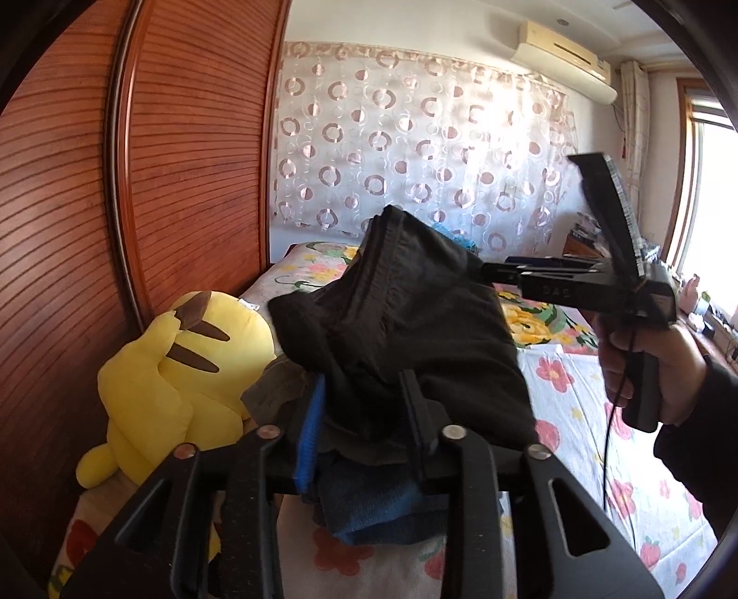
Checking: how far is the blue denim garment at (383,507) from my camera right now?
=> It's 102 mm away.
depth check: the yellow plush toy at (185,369) vs the flowered bed at (577,406), which is farther
=> The farther one is the yellow plush toy.
Range to the circle-patterned curtain at (415,138)?
=> That's 1548 mm.
From this vantage point, how far off is the black pants at (406,332)?
=> 155 mm, roughly.
Please tell me the depth of the wooden wardrobe at (139,184) as seen from the camera.
=> I'd estimate 393 mm.
What is the depth value of the surface at (429,331)?
=> Close to 159 mm.
